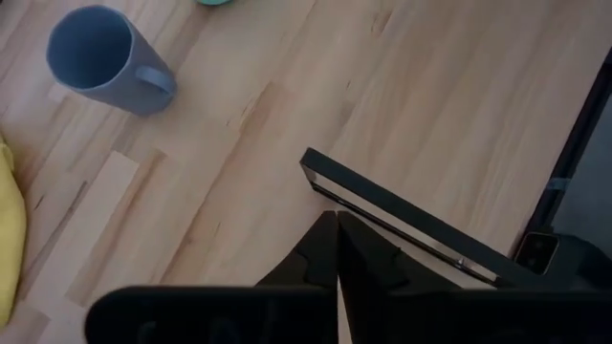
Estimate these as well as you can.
Of the handle near (x=147, y=73) and the grey-blue mug, which do my fingertips lie closer to?
Answer: The handle is nearer.
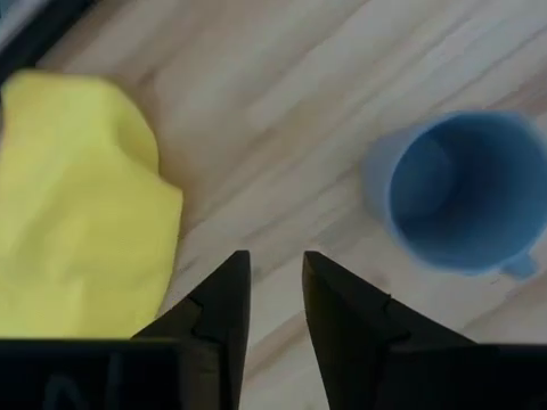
Of the cyan mug and the handle near (x=520, y=268), which do my fingertips lie closer to?
Answer: The handle is nearer.
